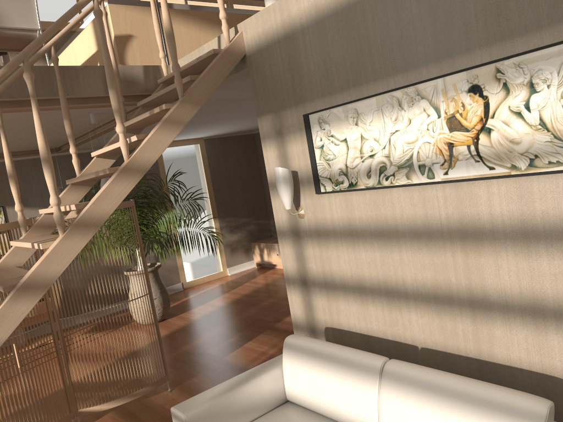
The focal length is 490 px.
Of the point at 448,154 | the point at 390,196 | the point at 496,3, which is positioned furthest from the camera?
the point at 390,196

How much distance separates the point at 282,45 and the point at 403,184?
120 centimetres

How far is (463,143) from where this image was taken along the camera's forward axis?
2184mm

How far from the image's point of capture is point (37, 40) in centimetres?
249

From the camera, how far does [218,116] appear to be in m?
5.71

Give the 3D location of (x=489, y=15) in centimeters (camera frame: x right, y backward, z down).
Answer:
(85, -200, -80)

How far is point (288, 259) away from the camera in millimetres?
3346

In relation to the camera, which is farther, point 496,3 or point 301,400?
point 301,400

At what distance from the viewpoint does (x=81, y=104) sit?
11.9 ft

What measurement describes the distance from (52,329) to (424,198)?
285 centimetres

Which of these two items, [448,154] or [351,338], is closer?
[448,154]

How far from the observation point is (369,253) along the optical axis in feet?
9.07

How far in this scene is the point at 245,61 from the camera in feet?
10.8

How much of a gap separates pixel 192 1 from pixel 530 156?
7.45 meters

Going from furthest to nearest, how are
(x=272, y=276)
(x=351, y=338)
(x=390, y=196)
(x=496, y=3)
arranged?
(x=272, y=276) > (x=351, y=338) > (x=390, y=196) > (x=496, y=3)

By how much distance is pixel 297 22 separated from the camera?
2855mm

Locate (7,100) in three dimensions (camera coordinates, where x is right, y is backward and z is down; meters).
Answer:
(-1.87, -3.33, -0.76)

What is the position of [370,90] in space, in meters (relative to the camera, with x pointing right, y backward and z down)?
(0.46, -2.54, -0.63)

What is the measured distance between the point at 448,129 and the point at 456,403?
3.85 feet

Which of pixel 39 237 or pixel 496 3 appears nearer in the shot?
pixel 496 3

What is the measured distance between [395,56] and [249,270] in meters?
6.52

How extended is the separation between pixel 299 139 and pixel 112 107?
111 cm

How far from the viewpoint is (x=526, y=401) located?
1758 mm
